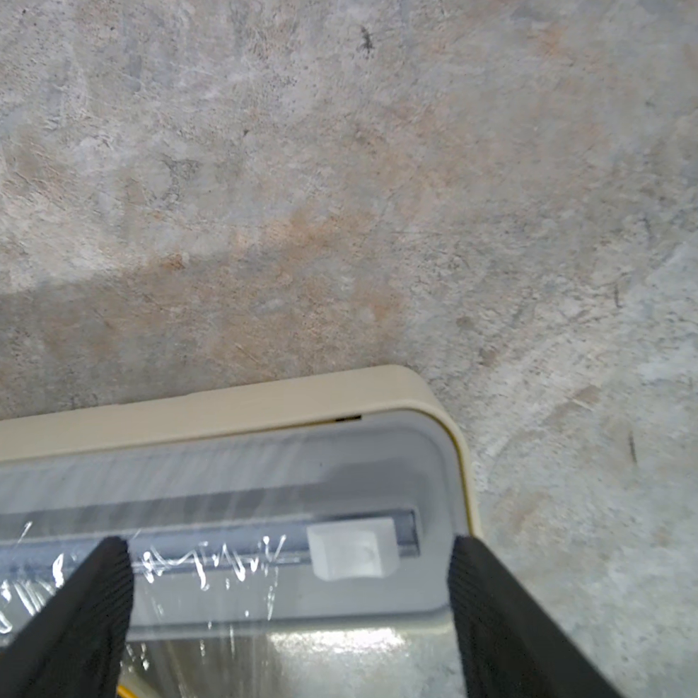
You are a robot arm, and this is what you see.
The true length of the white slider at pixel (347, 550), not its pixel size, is 2.1 cm.
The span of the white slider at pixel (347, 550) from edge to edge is 1.3 cm.
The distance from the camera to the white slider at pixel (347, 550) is 11.4 cm.
